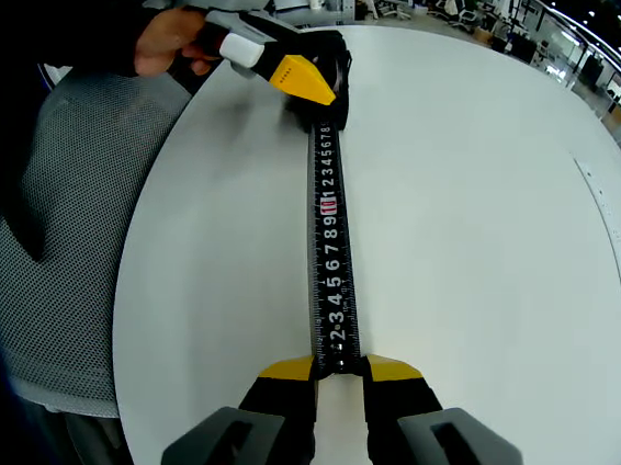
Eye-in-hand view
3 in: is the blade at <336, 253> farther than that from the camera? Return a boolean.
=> true
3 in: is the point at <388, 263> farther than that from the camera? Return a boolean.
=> true
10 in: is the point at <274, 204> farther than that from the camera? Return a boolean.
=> false
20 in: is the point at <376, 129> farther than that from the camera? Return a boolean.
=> false
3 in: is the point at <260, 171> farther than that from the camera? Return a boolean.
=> true
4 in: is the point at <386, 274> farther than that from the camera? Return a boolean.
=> true
